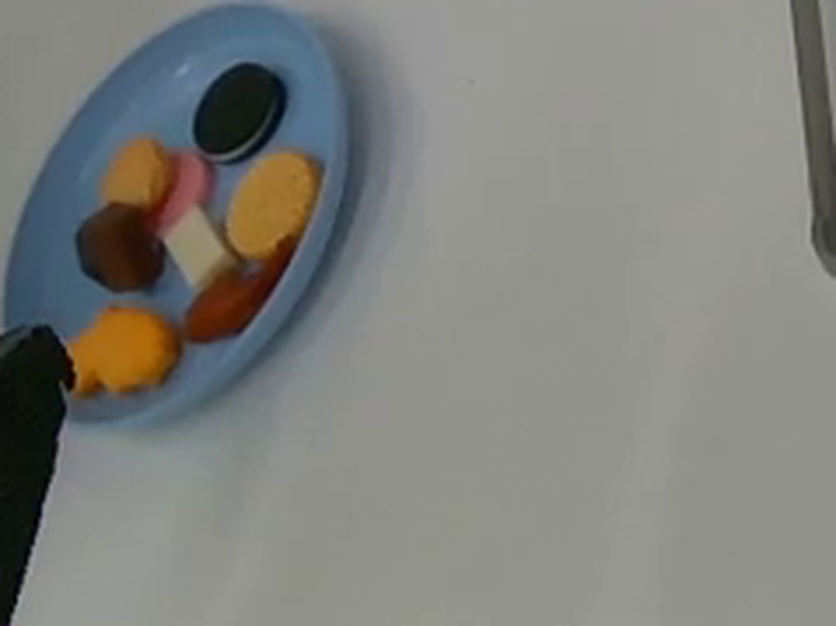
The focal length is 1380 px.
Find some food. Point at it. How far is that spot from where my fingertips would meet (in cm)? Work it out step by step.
Where the fingertips would meet: pixel (465, 345), depth: about 14.9 cm
Food: pixel (271, 208), depth: about 55.6 cm
Ahead = object depth - fingertip depth = 55.6 - 14.9 = 40.7 cm
Right of the fingertips: about -8.9 cm
Down from the fingertips: about 0.0 cm
Total distance = sqrt(ahead^2 + right^2 + down^2) = sqrt(40.7^2 + (-8.9)^2 + 0.0^2) = 41.7 cm
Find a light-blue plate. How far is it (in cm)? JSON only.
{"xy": [155, 92], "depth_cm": 64.6}
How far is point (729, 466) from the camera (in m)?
0.404
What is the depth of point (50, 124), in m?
0.717
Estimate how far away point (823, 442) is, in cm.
39.0
